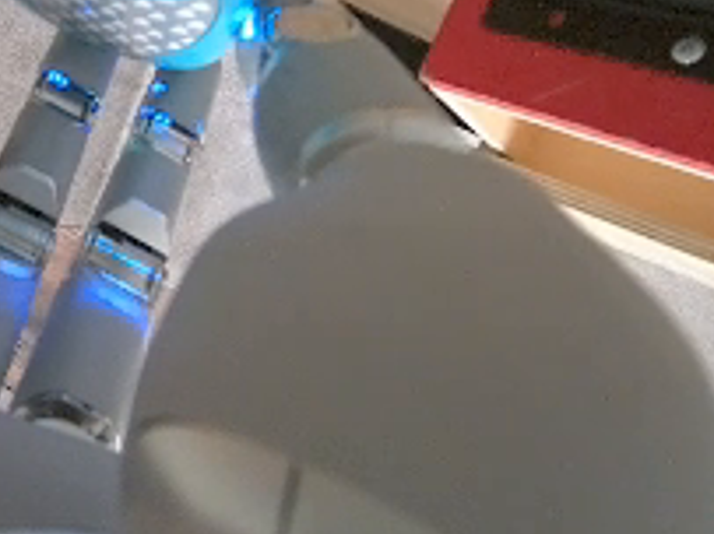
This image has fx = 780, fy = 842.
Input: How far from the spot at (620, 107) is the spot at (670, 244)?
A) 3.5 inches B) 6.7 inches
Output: A
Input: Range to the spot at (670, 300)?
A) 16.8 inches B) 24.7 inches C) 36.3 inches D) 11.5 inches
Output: C
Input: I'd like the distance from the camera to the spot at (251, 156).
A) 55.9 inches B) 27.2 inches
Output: B
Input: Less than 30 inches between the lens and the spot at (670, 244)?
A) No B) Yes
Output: B
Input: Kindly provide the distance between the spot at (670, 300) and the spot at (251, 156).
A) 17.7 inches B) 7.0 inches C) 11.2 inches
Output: A
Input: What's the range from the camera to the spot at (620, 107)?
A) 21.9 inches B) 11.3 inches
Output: B
